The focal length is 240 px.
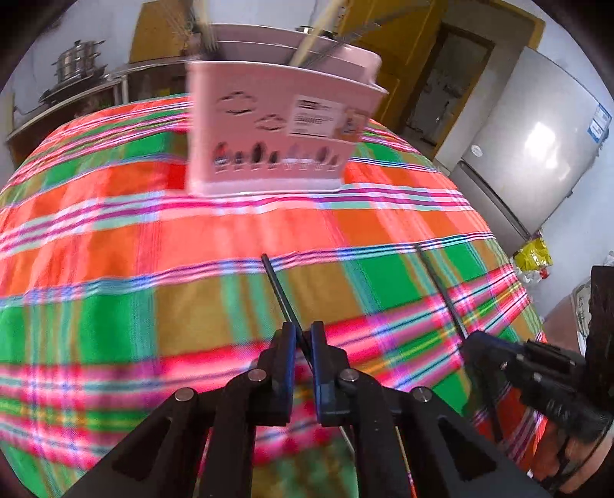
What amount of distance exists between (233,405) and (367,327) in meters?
0.101

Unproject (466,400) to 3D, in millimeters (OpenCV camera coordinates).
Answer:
(121, 99, 124)

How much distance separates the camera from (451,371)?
0.448 ft

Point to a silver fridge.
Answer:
(537, 153)

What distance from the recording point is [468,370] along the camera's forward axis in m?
0.139

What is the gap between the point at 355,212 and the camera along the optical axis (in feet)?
0.672

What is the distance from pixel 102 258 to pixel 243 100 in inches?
5.54

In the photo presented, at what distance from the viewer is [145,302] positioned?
113 millimetres

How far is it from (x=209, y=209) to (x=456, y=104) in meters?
4.321

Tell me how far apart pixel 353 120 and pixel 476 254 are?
0.199 m

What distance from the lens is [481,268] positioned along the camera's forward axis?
0.685 feet

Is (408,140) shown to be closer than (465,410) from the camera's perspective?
No

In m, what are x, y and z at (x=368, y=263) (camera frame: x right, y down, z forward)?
(0.049, -0.003, 0.174)

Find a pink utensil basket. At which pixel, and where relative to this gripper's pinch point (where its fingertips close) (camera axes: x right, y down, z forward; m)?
(276,126), offset (-0.020, -0.136, 0.015)

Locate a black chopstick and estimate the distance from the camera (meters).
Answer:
(278, 287), 0.143 meters

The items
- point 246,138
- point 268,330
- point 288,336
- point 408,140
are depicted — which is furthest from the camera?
point 408,140

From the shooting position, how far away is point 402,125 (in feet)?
9.025

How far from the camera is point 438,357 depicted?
0.463 ft

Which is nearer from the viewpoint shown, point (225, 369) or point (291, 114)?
point (225, 369)

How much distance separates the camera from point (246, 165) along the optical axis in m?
0.168
